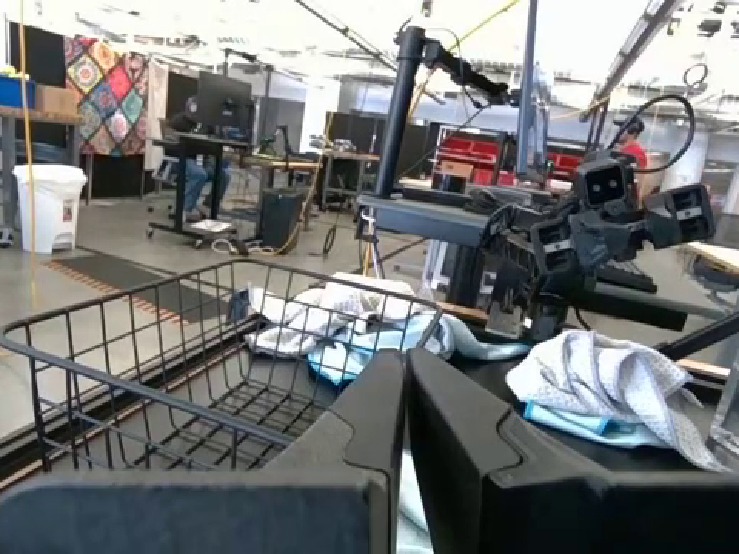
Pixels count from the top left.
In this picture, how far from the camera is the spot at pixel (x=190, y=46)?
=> ~536 centimetres.
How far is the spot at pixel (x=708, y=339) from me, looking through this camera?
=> ~69 centimetres.
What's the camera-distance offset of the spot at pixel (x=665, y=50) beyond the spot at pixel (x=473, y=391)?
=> ~468 centimetres.
